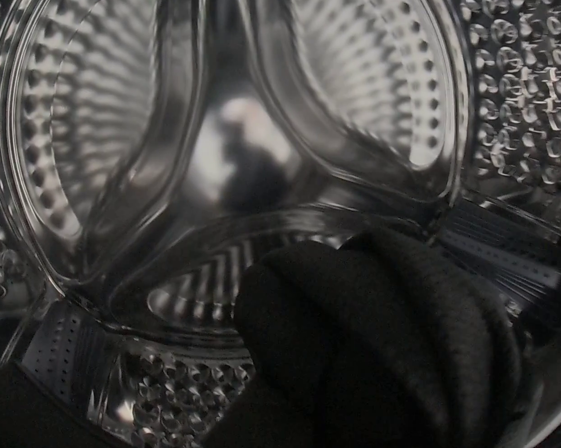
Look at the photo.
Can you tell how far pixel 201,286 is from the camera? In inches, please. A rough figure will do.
10 inches

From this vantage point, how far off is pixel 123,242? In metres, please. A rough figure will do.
0.20 metres

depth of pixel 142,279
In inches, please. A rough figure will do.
9 inches

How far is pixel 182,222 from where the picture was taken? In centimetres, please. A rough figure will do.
19 centimetres

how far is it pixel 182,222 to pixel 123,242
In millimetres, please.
67 millimetres

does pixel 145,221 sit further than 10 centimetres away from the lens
Yes

